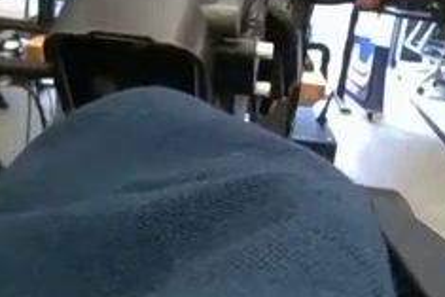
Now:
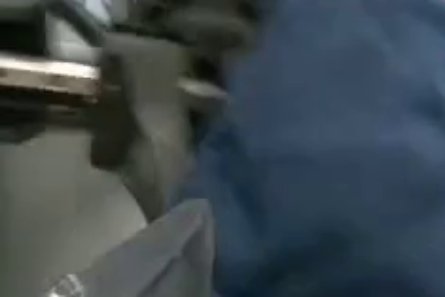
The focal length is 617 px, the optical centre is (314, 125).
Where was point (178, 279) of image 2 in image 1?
on the gripper
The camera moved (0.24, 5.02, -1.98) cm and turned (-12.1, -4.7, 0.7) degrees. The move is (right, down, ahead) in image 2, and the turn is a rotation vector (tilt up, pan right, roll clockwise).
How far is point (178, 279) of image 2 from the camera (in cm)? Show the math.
In image 1: it moves with the camera, so can't triangulate
Depth ≈ 8.2 cm
